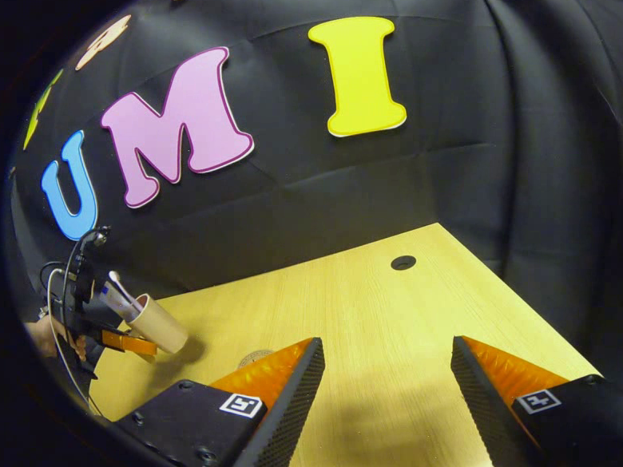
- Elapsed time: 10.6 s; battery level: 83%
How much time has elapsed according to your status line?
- 10.6 s
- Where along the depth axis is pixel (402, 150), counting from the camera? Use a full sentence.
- The estimated depth of pixel (402, 150) from the camera is 0.491 m.
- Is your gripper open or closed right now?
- open
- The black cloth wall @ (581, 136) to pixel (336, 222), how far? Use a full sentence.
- Pixel (336, 222) lies at a distance from the black cloth wall @ (581, 136) of about 0.576 m.
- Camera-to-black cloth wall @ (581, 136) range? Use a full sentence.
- Along the camera's viewing axis, the black cloth wall @ (581, 136) is 0.235 m out.
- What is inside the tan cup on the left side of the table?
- pens or similar thin items
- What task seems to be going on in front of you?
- handling a cup holding pens
